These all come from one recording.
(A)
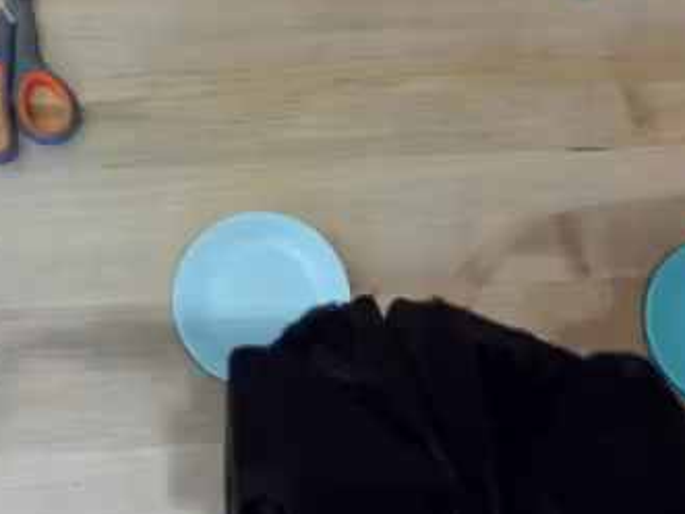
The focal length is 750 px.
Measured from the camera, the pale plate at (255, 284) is 48.8 centimetres away.
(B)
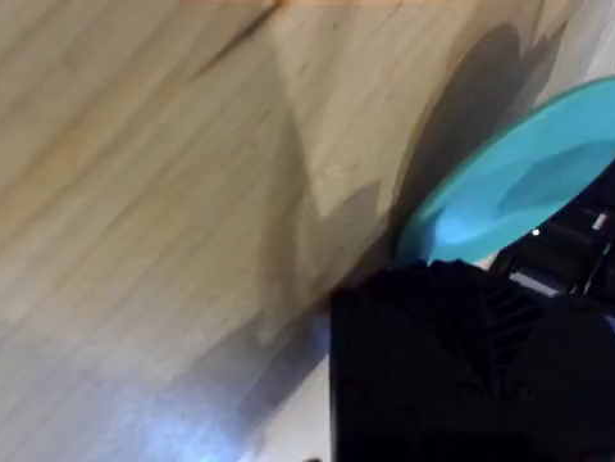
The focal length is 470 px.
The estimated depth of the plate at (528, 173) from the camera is 18.0 centimetres.
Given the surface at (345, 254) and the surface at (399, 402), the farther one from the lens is the surface at (345, 254).
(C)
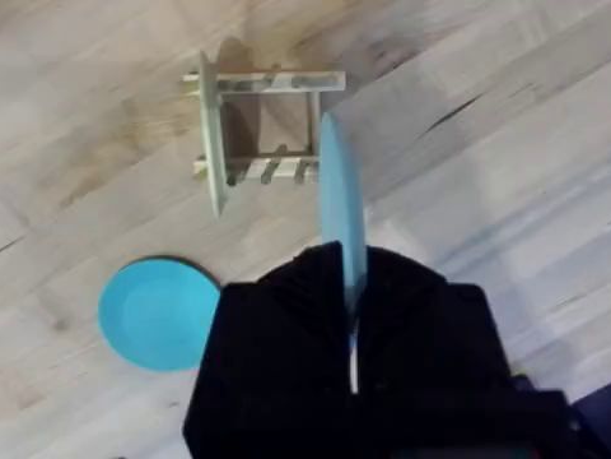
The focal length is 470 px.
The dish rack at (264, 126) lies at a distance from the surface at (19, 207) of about 21.9 centimetres.
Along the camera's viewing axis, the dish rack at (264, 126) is 39.4 centimetres out.
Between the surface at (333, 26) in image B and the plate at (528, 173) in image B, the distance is 12.2 centimetres.
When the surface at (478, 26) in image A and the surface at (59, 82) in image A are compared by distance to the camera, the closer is the surface at (59, 82) in image A.
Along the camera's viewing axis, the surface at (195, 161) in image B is 7.8 centimetres out.
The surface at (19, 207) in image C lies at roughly 41.8 centimetres from the camera.
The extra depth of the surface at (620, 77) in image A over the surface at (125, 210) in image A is 9.4 centimetres.
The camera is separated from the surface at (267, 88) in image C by 37.1 centimetres.
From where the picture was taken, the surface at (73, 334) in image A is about 46.1 centimetres away.
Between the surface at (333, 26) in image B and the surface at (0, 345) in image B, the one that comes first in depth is the surface at (0, 345) in image B.
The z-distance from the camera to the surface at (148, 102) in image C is 39.0 centimetres.
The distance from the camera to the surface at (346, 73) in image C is 38.0 centimetres.
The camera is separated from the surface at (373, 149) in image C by 40.0 centimetres.
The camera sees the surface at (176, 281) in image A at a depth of 47.7 centimetres.
